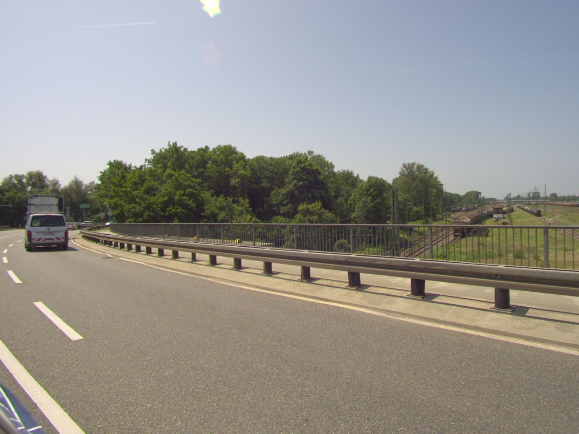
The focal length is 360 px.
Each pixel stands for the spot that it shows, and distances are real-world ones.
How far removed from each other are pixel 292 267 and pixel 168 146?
72106 millimetres

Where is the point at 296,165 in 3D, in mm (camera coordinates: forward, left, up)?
(79692, -1513, 11046)

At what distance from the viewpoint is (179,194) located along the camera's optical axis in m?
56.6

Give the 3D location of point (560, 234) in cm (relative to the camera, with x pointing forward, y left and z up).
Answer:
(701, -528, -34)

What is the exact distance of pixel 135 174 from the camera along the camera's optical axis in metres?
69.4

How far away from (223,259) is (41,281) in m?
4.97

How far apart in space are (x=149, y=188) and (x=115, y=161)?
2388cm

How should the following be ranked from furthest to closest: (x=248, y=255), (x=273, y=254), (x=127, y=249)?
1. (x=127, y=249)
2. (x=248, y=255)
3. (x=273, y=254)

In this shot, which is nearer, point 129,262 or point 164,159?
point 129,262

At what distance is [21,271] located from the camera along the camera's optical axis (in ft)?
37.2

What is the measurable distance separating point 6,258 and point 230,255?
12058 millimetres

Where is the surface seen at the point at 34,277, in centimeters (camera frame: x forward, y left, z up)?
(1009, 704, -161)

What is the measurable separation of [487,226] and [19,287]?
10.7 m

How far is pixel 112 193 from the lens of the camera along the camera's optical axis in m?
62.2

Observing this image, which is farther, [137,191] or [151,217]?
[137,191]

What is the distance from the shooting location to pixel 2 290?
8.14 m

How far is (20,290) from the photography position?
316 inches

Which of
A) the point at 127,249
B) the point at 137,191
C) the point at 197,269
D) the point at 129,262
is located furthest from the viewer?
the point at 137,191

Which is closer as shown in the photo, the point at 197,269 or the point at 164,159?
the point at 197,269

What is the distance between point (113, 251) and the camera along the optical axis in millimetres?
17458

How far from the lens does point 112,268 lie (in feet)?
38.5

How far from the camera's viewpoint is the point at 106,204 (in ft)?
194

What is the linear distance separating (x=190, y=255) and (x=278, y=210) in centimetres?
6480
